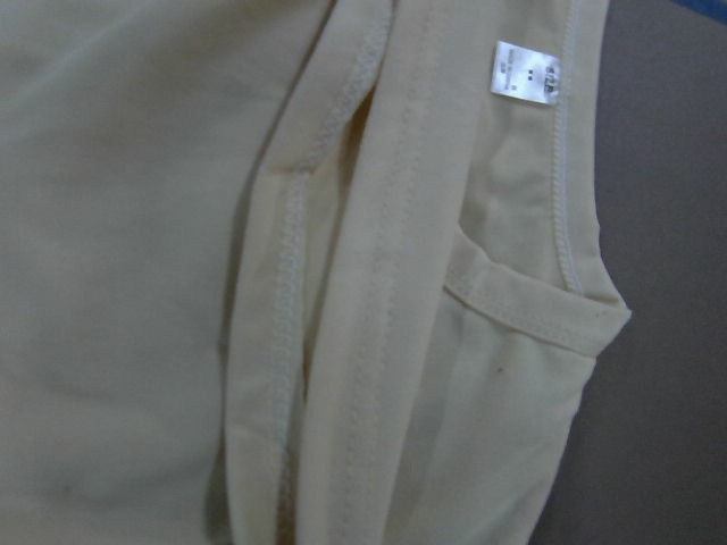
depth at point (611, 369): 18 cm.
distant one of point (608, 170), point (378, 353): Point (608, 170).
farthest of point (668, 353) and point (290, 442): Point (668, 353).
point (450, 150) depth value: 17 cm.
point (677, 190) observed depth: 20 cm.
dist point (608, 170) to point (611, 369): 7 cm.
